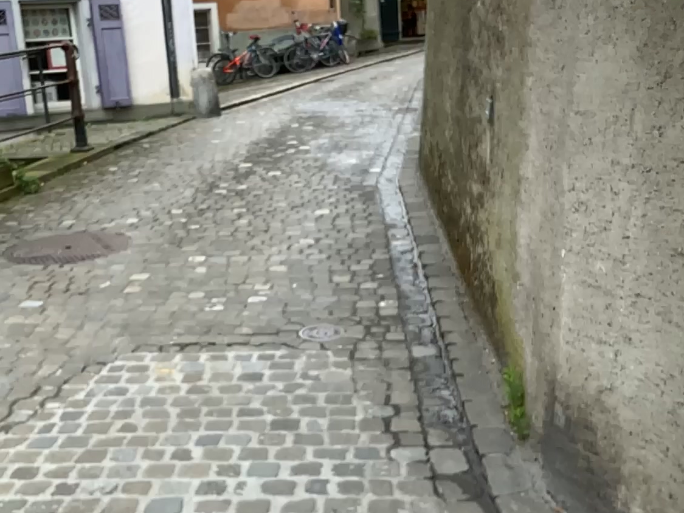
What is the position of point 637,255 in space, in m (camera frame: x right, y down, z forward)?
(0.66, 0.00, 2.25)

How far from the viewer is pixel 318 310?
4363 mm

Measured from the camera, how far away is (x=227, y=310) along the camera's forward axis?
4404 millimetres

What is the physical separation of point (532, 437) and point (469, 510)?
329 millimetres

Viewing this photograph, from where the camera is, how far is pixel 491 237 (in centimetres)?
363

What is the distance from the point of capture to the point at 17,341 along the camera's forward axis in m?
4.09

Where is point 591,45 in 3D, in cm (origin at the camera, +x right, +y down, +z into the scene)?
(59, -50, 239)

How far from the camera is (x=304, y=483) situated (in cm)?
284

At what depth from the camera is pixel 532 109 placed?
2.75 metres

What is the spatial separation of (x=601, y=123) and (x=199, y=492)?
1493 mm

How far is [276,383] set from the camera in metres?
3.58

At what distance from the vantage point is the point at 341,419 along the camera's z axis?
3.26 meters

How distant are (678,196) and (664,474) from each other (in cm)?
61

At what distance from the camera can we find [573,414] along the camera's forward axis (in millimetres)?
2536

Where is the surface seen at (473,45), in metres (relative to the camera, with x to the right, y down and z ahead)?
(0.53, -0.86, 4.06)
